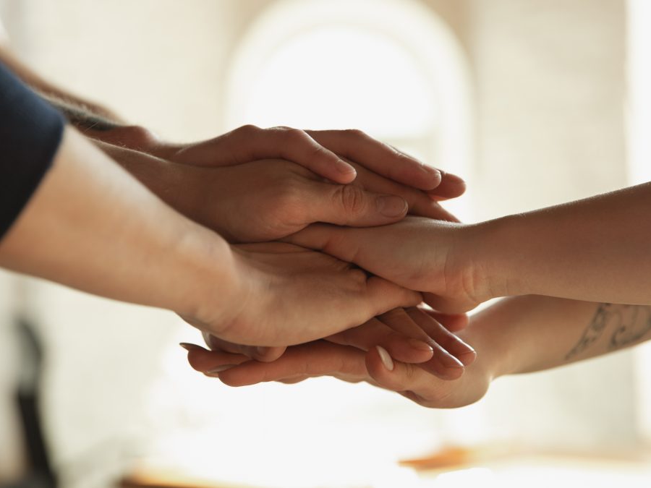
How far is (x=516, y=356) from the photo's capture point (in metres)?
1.27

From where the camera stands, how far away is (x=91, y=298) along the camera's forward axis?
4.21 metres

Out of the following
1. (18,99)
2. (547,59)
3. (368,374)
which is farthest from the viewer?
(547,59)

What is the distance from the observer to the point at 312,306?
977 mm

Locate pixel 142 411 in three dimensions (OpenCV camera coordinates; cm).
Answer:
(-95, 87, 419)

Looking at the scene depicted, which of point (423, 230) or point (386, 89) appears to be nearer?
point (423, 230)

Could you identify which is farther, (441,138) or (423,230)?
(441,138)

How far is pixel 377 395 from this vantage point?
428 centimetres

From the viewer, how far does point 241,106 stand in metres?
4.19

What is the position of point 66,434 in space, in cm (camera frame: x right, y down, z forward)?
(-136, 100, 423)

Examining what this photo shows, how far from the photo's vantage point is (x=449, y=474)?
1.69 metres

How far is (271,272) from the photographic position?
3.18 ft

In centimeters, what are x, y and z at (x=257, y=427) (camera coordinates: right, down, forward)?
(-35, 94, 413)

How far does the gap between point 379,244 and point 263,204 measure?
178mm

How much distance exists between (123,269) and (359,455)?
7.56ft

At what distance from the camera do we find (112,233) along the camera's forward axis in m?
0.65

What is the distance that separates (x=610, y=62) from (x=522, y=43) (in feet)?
1.45

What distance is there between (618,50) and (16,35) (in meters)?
2.98

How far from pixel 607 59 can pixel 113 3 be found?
251 centimetres

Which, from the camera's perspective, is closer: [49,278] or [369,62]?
[49,278]

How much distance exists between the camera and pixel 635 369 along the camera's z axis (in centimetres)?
384

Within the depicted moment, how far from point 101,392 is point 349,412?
4.27 ft

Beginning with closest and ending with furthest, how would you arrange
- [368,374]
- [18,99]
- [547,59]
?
1. [18,99]
2. [368,374]
3. [547,59]
